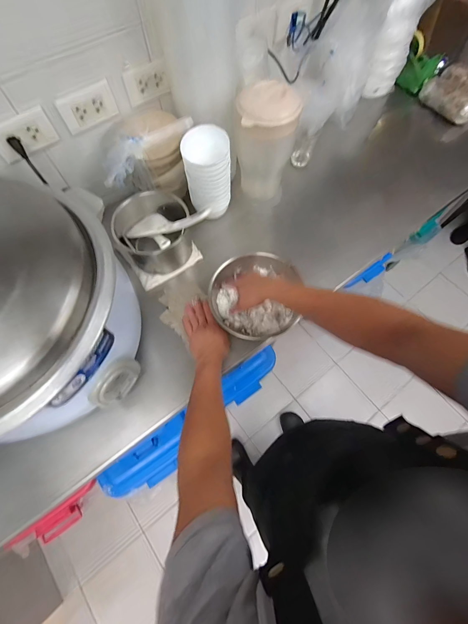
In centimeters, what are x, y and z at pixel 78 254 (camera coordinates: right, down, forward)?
(-23.4, -8.6, 41.3)

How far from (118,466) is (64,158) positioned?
2.574 ft

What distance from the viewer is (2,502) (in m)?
0.599

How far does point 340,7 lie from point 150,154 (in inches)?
25.35

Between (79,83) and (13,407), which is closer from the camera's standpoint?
(13,407)

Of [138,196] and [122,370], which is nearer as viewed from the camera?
[122,370]

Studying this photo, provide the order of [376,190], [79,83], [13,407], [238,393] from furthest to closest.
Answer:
[376,190] → [238,393] → [79,83] → [13,407]

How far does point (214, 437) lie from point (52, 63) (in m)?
0.723

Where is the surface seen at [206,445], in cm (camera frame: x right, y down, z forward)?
(-3.8, 18.4, 38.0)

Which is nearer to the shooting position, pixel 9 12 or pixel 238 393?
pixel 9 12

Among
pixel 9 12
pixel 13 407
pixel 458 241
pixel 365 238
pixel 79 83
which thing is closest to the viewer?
pixel 13 407

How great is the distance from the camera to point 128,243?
2.093 feet

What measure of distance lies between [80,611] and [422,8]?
2333 millimetres

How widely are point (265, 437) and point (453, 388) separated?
1.179m

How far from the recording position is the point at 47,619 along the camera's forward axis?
1041mm

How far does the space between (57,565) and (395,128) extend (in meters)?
2.161

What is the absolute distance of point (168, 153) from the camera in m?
0.621

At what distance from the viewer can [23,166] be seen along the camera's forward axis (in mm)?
599

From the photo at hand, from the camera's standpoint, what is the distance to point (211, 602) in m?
0.204

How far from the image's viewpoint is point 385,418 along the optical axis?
1362 millimetres

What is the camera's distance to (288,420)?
4.475ft

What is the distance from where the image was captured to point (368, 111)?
96.9 cm

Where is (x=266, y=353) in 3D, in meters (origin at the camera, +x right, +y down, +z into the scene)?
(0.108, 0.137, 0.916)
